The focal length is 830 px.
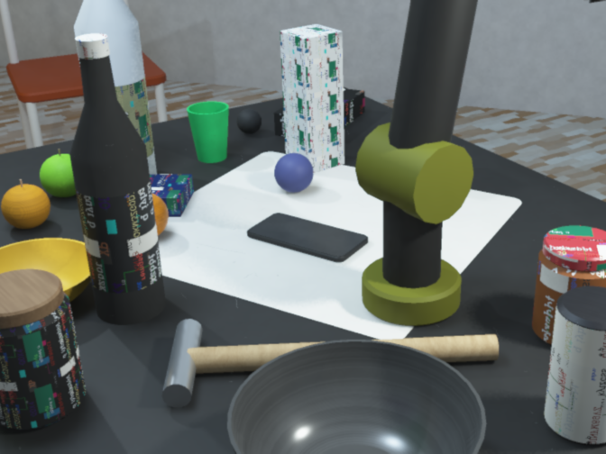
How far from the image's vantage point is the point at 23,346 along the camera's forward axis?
70.8cm

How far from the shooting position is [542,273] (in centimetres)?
81.3

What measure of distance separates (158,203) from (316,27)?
373 millimetres

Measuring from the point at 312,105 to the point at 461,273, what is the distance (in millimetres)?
379

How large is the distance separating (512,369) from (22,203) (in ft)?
2.165

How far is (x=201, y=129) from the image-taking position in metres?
1.290

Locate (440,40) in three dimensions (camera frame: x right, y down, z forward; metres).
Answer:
(0.129, -0.174, 0.779)

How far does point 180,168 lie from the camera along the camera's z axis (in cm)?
130.3

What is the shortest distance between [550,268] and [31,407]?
494 mm

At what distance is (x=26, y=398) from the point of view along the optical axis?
730 mm

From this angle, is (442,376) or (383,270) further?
(383,270)

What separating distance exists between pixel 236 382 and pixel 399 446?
0.591 ft

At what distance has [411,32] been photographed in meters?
0.793

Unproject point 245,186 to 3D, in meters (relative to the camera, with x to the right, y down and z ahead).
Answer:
(-0.084, -0.060, 1.231)

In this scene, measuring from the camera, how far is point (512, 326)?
0.869m

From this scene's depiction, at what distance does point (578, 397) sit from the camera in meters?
0.680

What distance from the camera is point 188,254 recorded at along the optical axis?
104.2cm

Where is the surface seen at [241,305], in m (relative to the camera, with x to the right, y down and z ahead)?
(-0.068, 0.087, 0.928)

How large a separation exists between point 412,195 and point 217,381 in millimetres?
258
